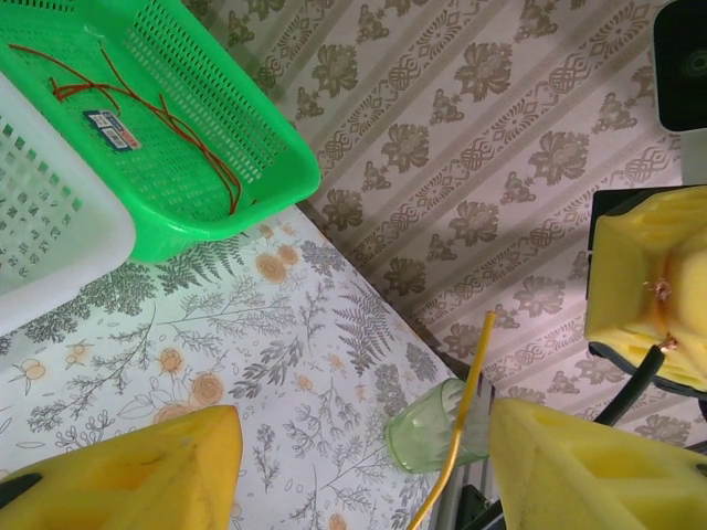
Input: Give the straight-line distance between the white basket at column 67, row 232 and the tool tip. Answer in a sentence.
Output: The gap is 10.6 inches.
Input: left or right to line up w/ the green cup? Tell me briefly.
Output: From what I can see, right.
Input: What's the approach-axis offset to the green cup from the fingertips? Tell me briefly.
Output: 9.6 inches.
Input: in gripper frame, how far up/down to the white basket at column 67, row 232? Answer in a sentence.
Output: Go 1.2 inches down.
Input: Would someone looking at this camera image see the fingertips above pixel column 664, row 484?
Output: Yes.
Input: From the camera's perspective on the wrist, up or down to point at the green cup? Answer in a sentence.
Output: Go down.
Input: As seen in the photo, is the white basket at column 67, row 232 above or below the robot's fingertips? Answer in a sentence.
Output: In the photo, the white basket at column 67, row 232 is above the robot's fingertips.
